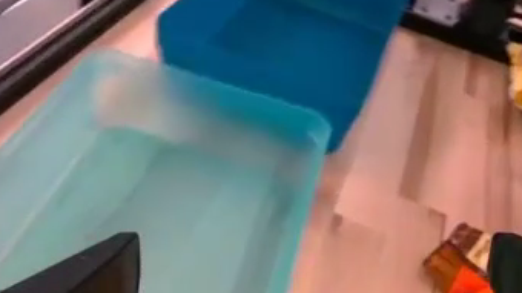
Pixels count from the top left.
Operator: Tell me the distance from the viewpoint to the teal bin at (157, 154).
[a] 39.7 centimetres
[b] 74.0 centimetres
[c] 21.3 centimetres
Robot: a
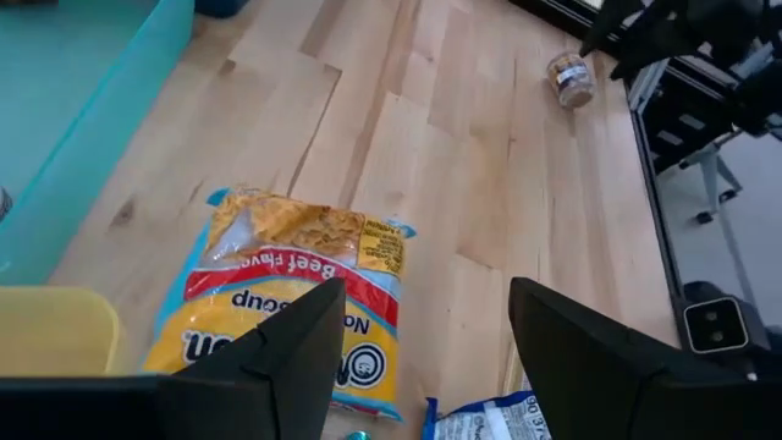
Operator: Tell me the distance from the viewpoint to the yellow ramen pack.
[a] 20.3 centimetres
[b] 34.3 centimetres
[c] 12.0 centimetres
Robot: a
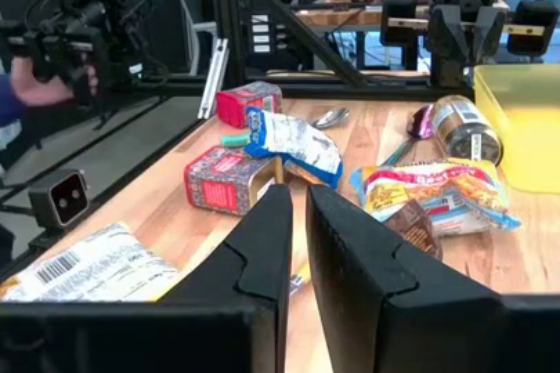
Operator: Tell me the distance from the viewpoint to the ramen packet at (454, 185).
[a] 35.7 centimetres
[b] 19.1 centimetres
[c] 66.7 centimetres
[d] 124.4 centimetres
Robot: a
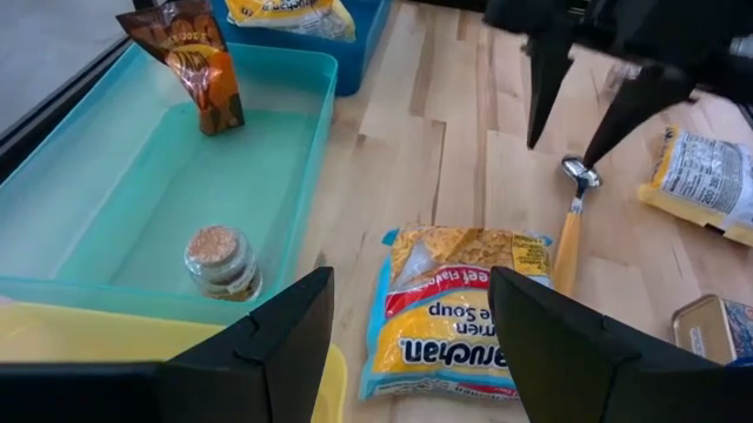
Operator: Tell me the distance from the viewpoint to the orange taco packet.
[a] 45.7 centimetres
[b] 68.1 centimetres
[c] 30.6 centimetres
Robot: c
